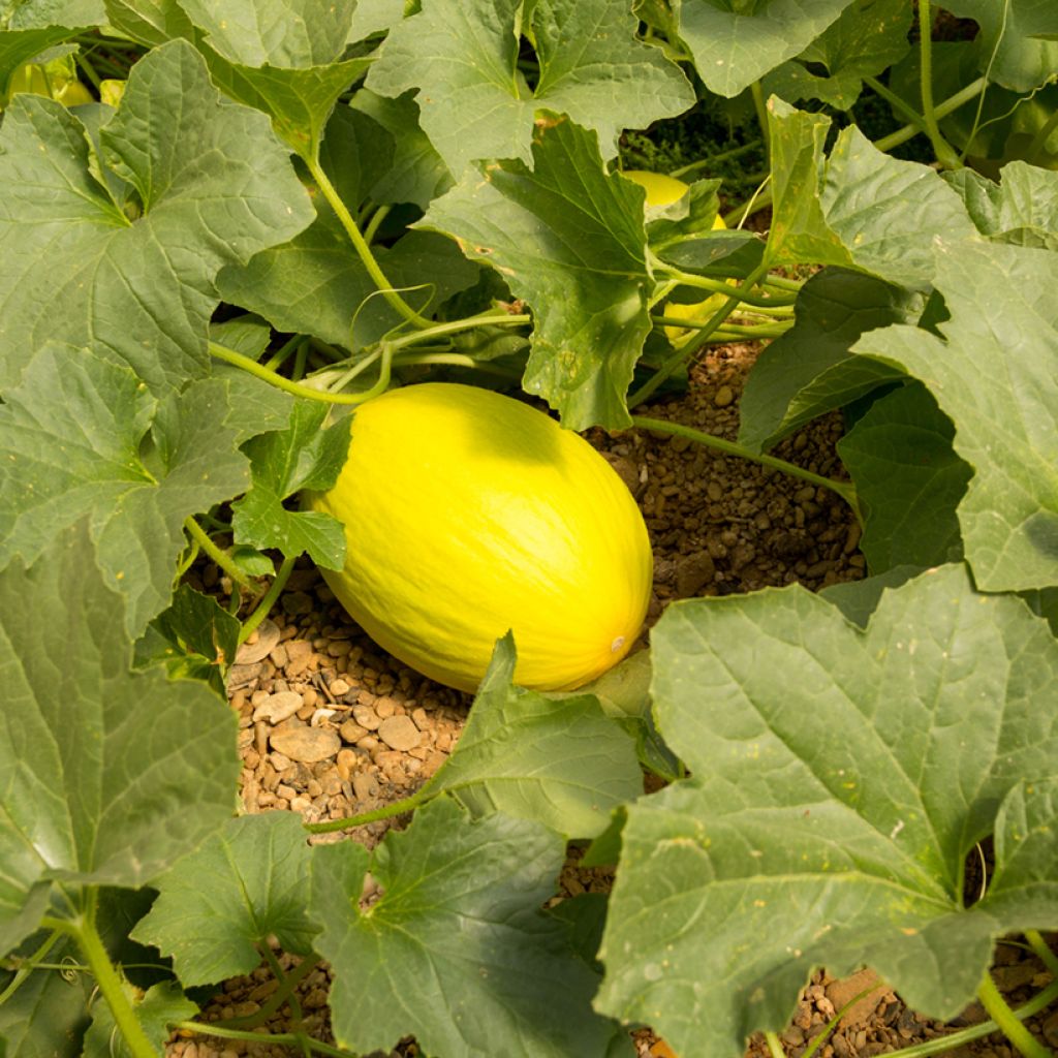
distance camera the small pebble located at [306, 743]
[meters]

~1.14 meters

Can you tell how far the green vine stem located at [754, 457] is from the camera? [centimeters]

~117 centimeters

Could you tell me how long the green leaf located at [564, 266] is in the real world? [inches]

~7 inches

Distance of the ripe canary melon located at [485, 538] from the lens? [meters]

~1.08 meters

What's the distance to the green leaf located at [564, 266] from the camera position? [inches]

~42 inches

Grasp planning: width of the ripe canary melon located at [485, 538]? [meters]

~0.16 meters

